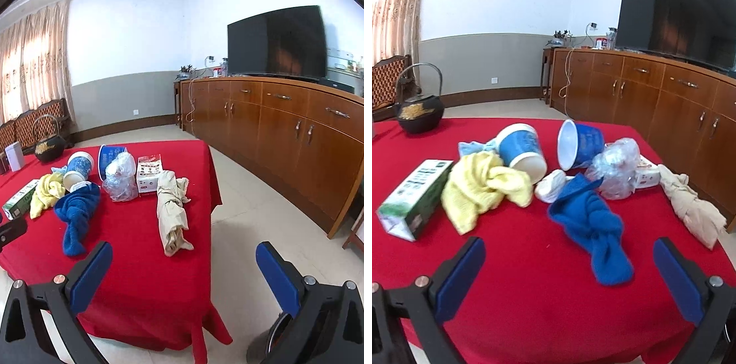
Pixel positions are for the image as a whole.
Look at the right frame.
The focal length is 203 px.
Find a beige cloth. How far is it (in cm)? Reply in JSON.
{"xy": [692, 205], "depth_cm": 23.1}
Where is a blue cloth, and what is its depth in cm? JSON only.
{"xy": [592, 225], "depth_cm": 19.2}
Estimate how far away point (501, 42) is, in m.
2.067
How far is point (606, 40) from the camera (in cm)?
170.4
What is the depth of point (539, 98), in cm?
277.4
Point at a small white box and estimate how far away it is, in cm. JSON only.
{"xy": [646, 177], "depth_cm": 28.8}
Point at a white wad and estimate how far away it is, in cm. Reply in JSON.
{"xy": [549, 184], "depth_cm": 24.4}
